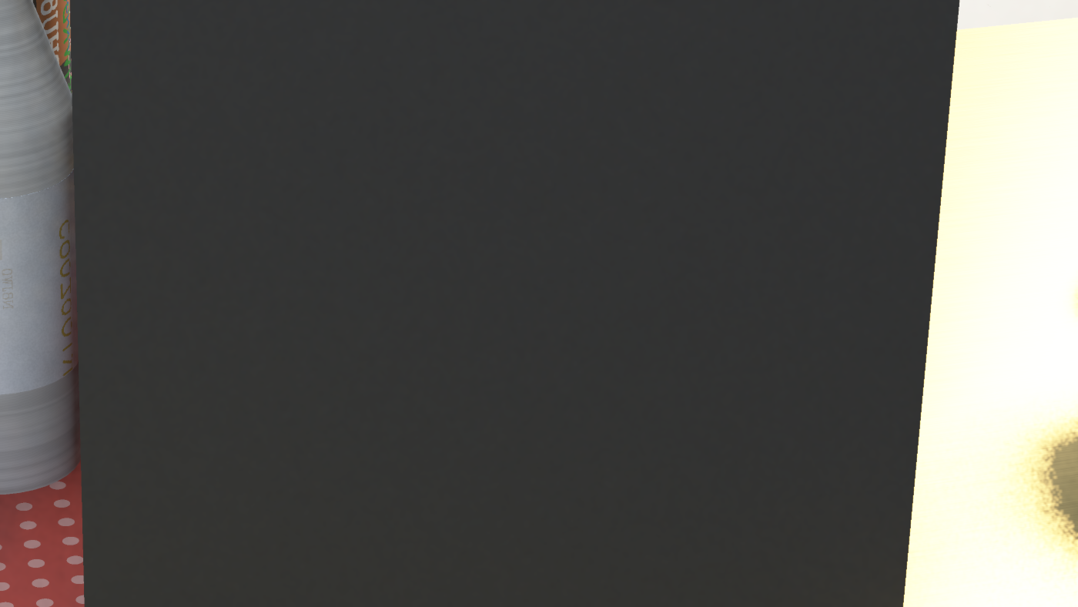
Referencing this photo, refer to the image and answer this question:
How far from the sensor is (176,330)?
3.736 ft

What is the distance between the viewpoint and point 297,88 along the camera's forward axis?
43.45 inches

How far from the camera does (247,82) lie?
1102mm

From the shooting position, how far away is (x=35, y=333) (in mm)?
1247

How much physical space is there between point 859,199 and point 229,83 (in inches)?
7.90

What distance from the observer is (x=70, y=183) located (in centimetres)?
124.1

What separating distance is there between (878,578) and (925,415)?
0.571 ft

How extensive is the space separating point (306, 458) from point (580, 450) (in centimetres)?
8.9

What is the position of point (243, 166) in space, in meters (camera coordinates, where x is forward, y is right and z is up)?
(1.115, -0.092, 0.043)

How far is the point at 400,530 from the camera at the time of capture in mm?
1174

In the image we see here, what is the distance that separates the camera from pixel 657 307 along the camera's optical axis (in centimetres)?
114.1

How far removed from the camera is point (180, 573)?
117.8cm

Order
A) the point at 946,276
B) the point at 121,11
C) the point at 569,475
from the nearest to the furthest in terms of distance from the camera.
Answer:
the point at 121,11 < the point at 569,475 < the point at 946,276

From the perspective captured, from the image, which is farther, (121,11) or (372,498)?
(372,498)

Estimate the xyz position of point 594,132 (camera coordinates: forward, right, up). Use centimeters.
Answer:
(111.4, 1.7, 5.3)

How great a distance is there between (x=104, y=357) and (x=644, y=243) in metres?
0.176

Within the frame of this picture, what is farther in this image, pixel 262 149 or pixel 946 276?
pixel 946 276

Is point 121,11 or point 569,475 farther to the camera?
point 569,475

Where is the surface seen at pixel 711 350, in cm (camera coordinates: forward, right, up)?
(114.9, 5.5, -1.5)

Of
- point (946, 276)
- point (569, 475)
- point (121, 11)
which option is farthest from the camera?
point (946, 276)

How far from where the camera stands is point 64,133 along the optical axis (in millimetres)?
1228

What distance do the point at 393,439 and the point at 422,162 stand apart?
0.322ft

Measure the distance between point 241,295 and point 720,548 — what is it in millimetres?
181
